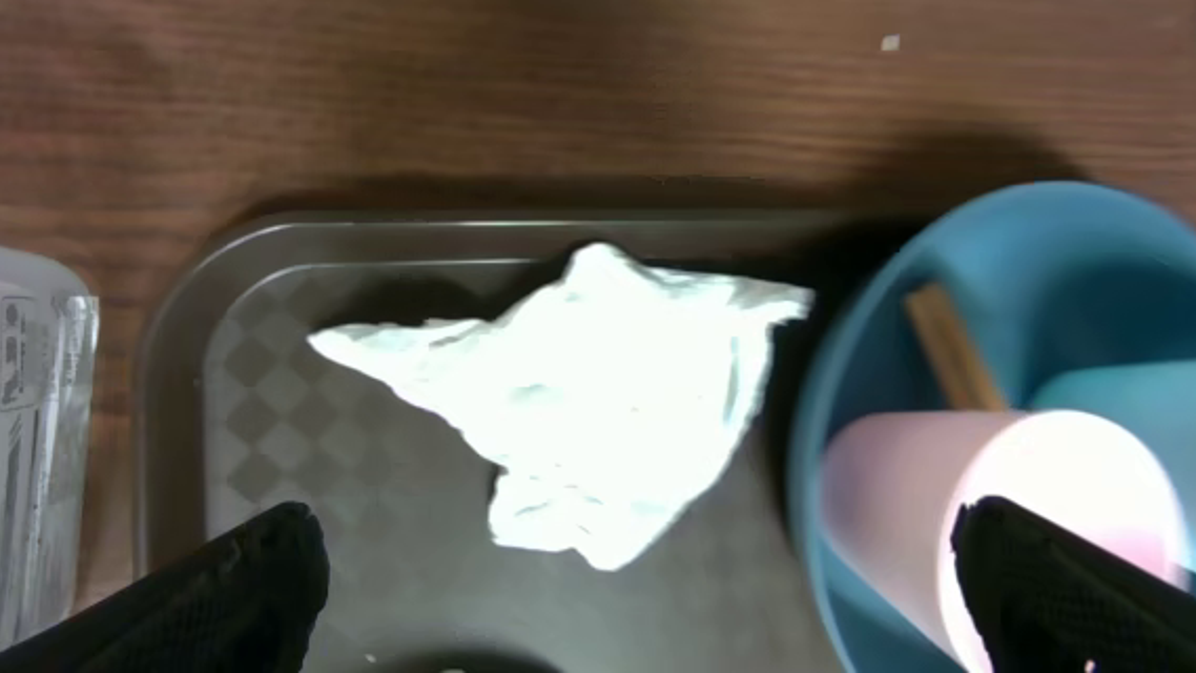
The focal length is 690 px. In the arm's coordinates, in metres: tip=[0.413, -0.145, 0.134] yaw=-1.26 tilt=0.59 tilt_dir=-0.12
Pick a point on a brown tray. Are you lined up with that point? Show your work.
Brown tray: pixel (267, 430)
Where the gripper would land: (525, 429)
Offset right in the image: about -0.077 m
Offset up in the image: about -0.001 m
Image right, in the arm's axes = (cos(yaw), sin(yaw)) = (cos(-1.26), sin(-1.26)) = (0.306, -0.952)
Image up, in the arm's axes = (-sin(yaw), cos(yaw)) = (0.952, 0.306)
Move = offset right * image right + offset up * image up = -0.077 * (0.306, -0.952) + (-0.001) * (0.952, 0.306) = (-0.025, 0.073) m
Target = tip + move = (0.413, -0.145) + (-0.025, 0.073) = (0.388, -0.072) m
Distance to move = sqrt((-0.025)^2 + 0.073^2) = 0.077 m
Lined up (within 0.02 m)? 0.077 >= 0.02, so no
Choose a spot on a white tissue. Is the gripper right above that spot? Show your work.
White tissue: pixel (595, 390)
Where the gripper would land: (525, 429)
Offset right in the image: about 0.022 m
Offset up in the image: about 0.013 m
Image right, in the arm's axes = (cos(yaw), sin(yaw)) = (cos(-1.26), sin(-1.26)) = (0.306, -0.952)
Image up, in the arm's axes = (-sin(yaw), cos(yaw)) = (0.952, 0.306)
Move = offset right * image right + offset up * image up = 0.022 * (0.306, -0.952) + 0.013 * (0.952, 0.306) = (0.019, -0.017) m
Target = tip + move = (0.413, -0.145) + (0.019, -0.017) = (0.432, -0.162) m
Distance to move = sqrt(0.019^2 + (-0.017)^2) = 0.025 m
Lined up (within 0.02 m)? 0.025 >= 0.02, so no
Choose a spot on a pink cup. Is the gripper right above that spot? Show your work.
Pink cup: pixel (913, 463)
Where the gripper would land: (525, 429)
Offset right in the image: about 0.104 m
Offset up in the image: about -0.006 m
Image right, in the arm's axes = (cos(yaw), sin(yaw)) = (cos(-1.26), sin(-1.26)) = (0.306, -0.952)
Image up, in the arm's axes = (-sin(yaw), cos(yaw)) = (0.952, 0.306)
Move = offset right * image right + offset up * image up = 0.104 * (0.306, -0.952) + (-0.006) * (0.952, 0.306) = (0.026, -0.101) m
Target = tip + move = (0.413, -0.145) + (0.026, -0.101) = (0.439, -0.246) m
Distance to move = sqrt(0.026^2 + (-0.101)^2) = 0.104 m
Lined up (within 0.02 m)? 0.104 >= 0.02, so no
